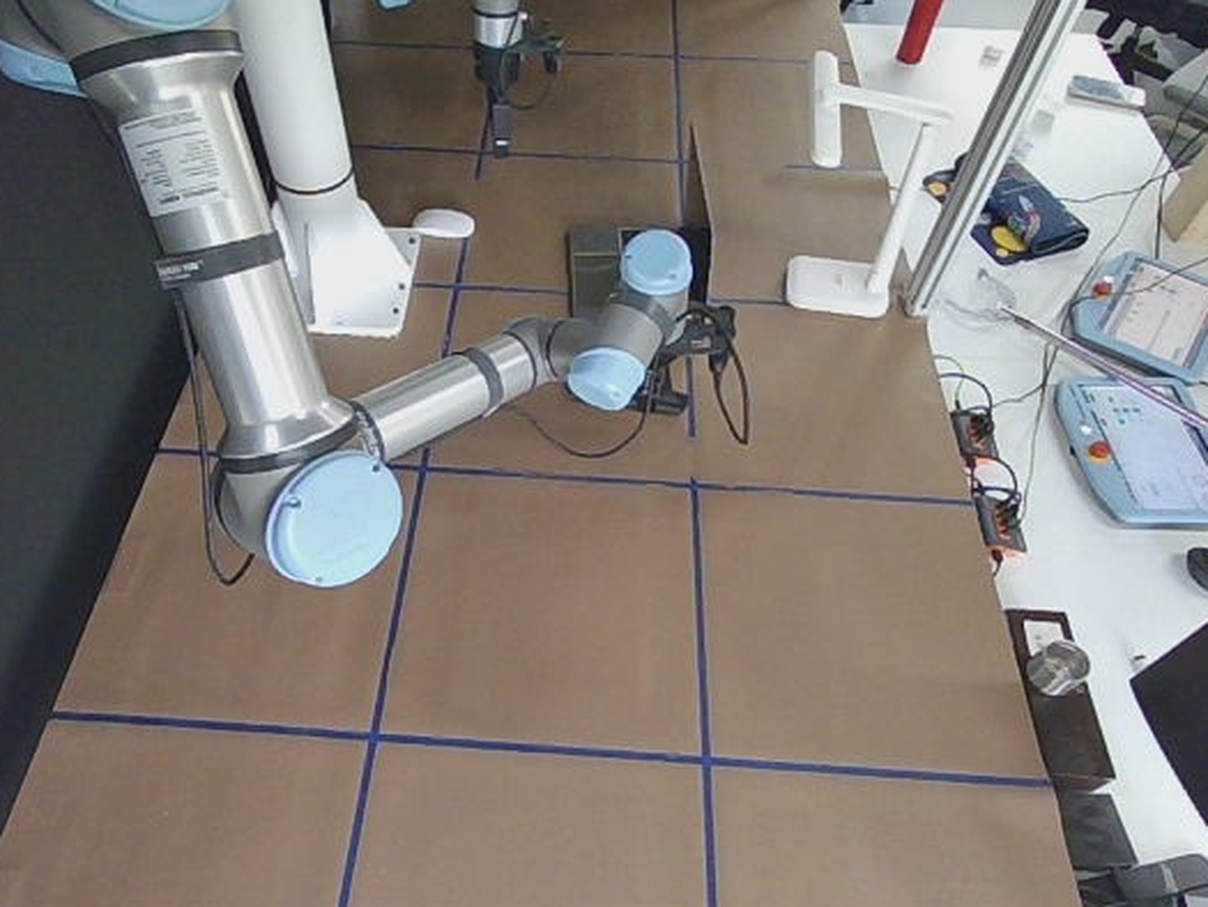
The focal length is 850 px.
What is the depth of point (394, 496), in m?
0.712
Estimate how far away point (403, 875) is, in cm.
93.6
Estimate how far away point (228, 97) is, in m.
0.607
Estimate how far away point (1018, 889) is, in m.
0.929
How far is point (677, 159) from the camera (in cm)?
170.0
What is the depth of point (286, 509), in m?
0.656
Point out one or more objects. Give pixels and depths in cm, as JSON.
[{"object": "white computer mouse", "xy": [438, 222], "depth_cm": 155.3}, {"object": "grey laptop", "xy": [594, 256], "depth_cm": 150.9}, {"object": "small metal cup", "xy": [1059, 666], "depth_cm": 108.6}, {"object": "metal reacher grabber stick", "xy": [990, 298], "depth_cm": 162.2}, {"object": "blue space pattern pouch", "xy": [1020, 219], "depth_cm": 172.0}]
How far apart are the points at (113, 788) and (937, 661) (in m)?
1.017
